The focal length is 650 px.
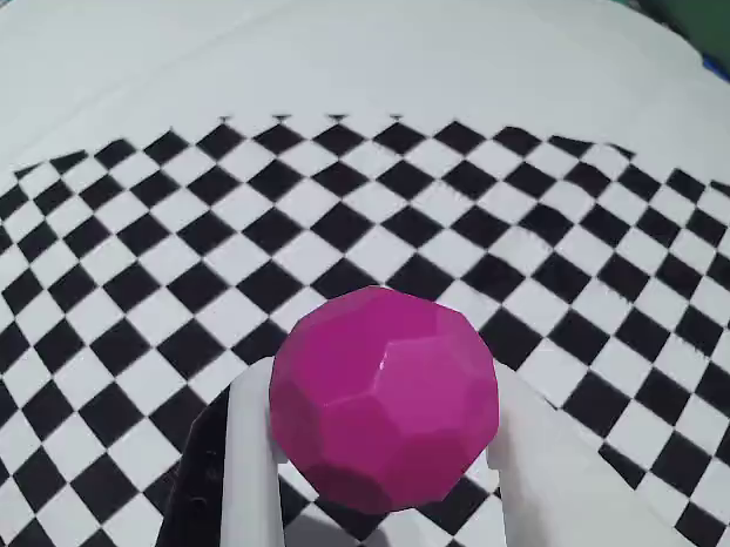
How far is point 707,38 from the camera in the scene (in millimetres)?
356

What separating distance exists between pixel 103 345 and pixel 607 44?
0.334 meters

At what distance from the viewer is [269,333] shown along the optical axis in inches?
8.93

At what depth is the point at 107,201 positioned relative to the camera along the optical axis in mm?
268

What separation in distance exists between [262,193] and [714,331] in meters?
0.199

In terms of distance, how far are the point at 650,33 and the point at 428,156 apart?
22.0 cm

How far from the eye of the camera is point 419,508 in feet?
0.620

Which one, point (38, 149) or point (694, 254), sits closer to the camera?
point (694, 254)

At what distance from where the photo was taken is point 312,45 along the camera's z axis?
344 millimetres

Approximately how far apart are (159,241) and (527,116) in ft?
0.610

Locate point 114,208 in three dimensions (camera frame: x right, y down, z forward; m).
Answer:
(-0.113, -0.029, 0.265)

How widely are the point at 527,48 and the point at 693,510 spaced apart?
27.2 centimetres

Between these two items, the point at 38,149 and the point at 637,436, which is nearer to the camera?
the point at 637,436

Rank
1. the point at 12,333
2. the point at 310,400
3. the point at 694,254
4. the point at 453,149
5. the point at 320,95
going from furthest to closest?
the point at 320,95
the point at 453,149
the point at 694,254
the point at 12,333
the point at 310,400

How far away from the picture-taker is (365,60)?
0.334 meters

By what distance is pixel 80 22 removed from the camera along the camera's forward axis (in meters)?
0.379

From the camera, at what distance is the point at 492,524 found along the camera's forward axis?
18.5cm

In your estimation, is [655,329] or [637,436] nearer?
[637,436]

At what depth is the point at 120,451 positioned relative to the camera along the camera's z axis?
19.4cm

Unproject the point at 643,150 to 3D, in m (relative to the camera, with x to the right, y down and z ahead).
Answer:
(0.140, -0.062, 0.295)

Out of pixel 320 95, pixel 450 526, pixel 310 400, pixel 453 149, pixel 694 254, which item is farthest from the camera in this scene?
pixel 320 95

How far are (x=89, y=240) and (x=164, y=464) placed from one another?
0.111 m

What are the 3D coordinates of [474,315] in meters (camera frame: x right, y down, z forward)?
(0.040, 0.015, 0.232)
